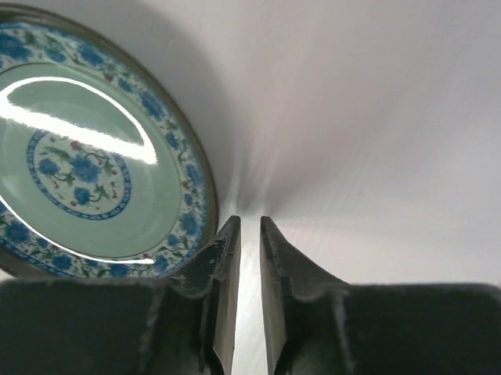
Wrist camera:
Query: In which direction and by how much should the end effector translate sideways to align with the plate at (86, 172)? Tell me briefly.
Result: 81 millimetres to the left, roughly.
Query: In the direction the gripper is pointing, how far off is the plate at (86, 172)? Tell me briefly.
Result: 21 millimetres.
